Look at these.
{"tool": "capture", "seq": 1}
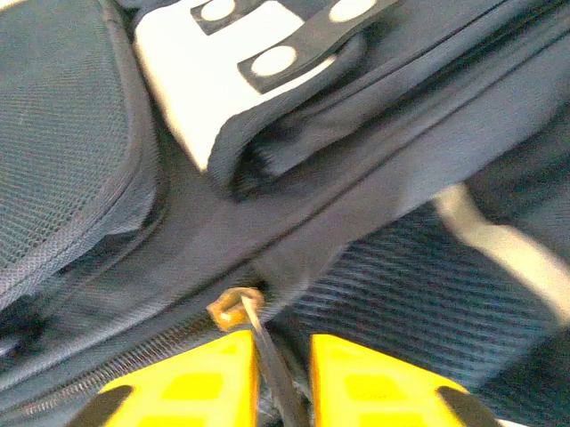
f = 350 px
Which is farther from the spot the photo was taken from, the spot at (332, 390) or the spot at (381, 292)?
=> spot at (381, 292)
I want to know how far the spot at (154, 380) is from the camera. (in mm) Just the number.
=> 67
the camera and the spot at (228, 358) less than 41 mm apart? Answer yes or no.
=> no
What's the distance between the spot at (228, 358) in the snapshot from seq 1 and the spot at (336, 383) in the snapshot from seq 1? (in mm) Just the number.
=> 24
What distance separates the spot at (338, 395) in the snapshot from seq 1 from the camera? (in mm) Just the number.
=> 62
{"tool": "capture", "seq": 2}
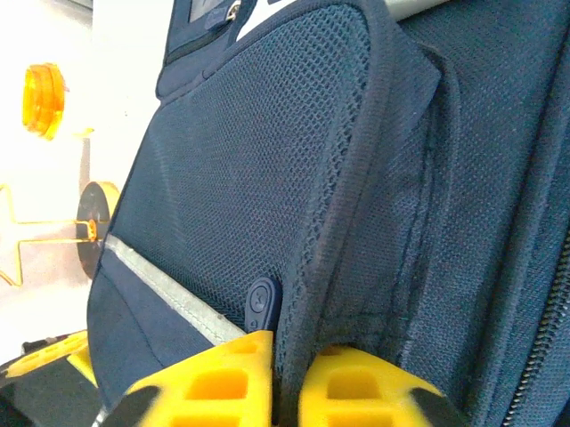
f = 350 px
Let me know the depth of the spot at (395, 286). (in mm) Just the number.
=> 93
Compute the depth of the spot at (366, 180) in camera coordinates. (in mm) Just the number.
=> 79
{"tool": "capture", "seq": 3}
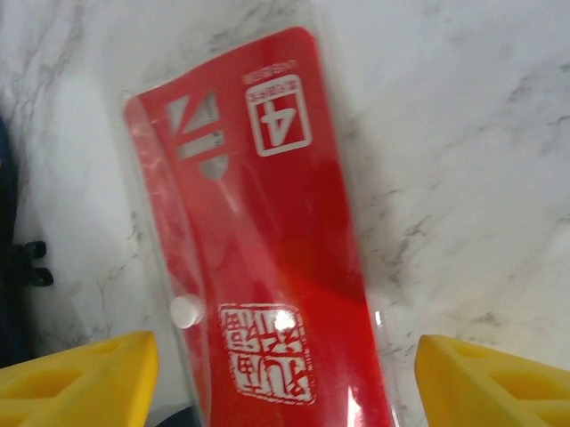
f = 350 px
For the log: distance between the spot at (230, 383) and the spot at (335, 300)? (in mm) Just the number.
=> 58
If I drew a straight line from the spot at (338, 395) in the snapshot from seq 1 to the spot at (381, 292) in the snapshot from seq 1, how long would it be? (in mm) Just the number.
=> 61
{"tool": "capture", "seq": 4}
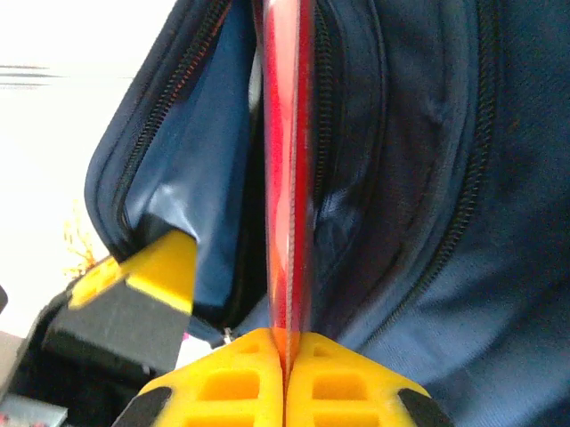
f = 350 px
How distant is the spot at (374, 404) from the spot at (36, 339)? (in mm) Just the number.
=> 162
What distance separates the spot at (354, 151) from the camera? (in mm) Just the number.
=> 172
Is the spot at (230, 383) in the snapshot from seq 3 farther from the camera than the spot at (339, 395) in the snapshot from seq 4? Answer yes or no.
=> yes
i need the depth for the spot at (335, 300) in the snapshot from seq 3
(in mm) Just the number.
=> 109
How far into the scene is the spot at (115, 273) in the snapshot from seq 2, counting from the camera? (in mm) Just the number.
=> 219
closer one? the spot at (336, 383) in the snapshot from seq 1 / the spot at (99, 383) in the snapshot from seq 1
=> spot at (336, 383) in the snapshot from seq 1
